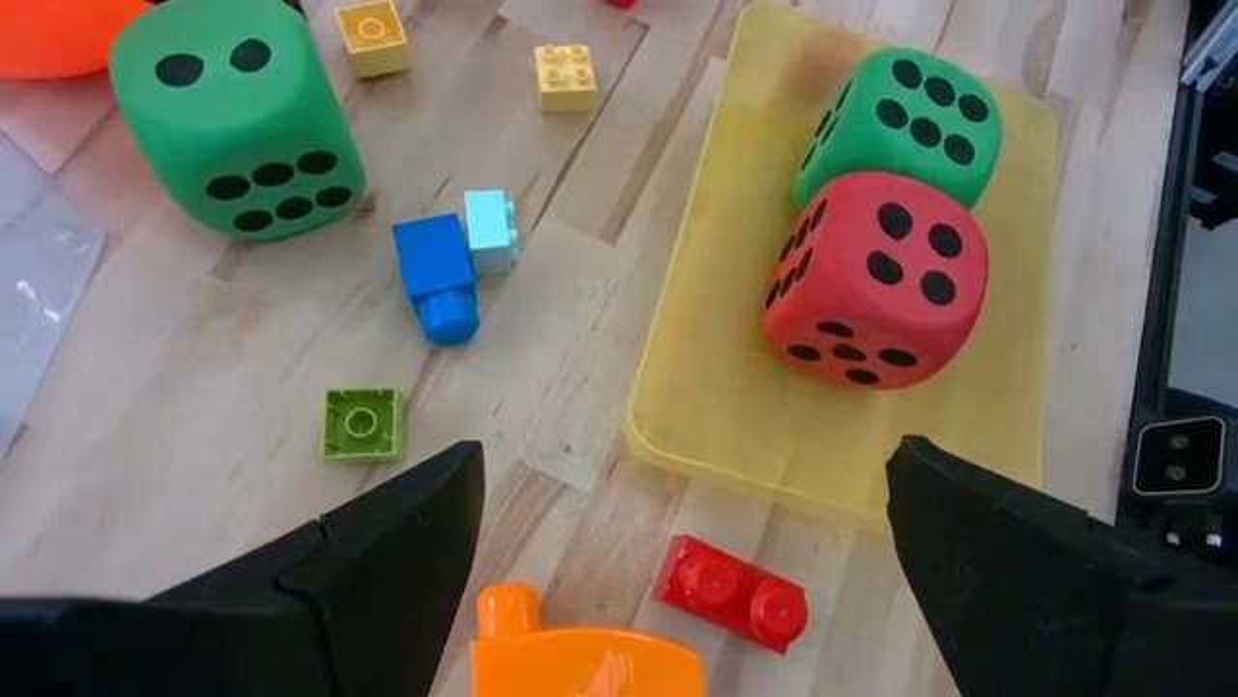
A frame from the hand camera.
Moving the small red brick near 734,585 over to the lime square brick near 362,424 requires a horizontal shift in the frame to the left.
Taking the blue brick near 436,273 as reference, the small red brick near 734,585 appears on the right side in the photo.
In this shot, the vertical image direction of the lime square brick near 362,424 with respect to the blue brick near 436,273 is down.
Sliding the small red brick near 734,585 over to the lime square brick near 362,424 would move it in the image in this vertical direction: up.
